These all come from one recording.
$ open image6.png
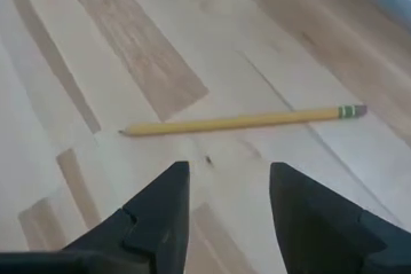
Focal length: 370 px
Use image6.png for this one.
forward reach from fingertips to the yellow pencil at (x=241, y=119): 0.17 m
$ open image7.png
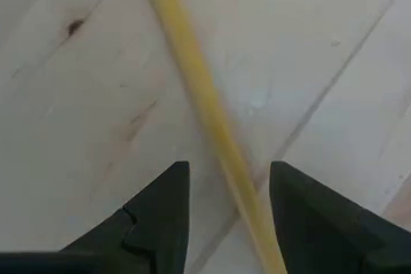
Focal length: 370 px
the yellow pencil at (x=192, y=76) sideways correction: 0.01 m left
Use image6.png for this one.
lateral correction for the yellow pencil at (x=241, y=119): right
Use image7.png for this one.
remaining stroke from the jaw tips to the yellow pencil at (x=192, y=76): 0.02 m
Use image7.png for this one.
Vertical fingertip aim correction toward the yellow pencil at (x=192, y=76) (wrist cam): up
